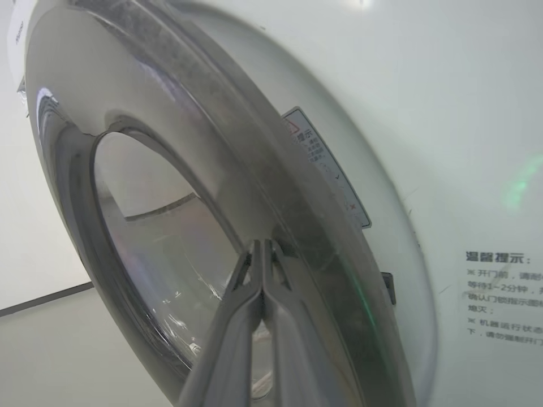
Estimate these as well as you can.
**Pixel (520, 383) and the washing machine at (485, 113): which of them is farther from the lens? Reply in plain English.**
Pixel (520, 383) is the more distant one.

